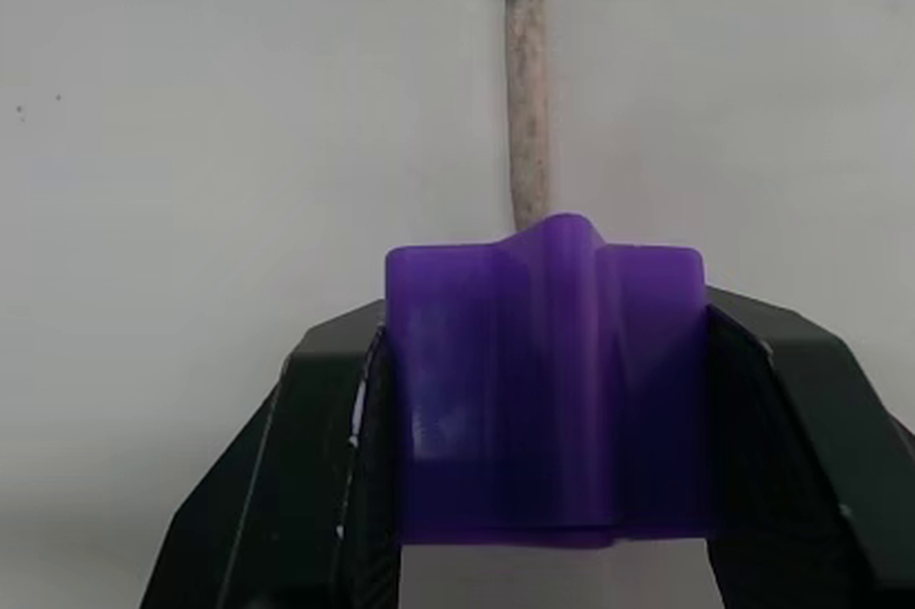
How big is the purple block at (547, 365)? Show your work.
True span ≈ 2.9 cm
Edge pixels: (544, 222), (551, 546)
Span in the image = √((551 − 544)² + (546 − 222)²) = 324 px
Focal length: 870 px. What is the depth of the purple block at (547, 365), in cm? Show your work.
Distance = focal length × true span / span in the image = 870 × 2.9 / 324 = 7.8 cm
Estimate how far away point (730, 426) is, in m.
0.077
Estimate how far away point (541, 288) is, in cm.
8.1
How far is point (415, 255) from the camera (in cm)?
8.8
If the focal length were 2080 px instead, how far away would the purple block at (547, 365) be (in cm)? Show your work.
Distance = focal length × true span / span in the image = 2080 × 2.9 / 324 = 18.6 cm
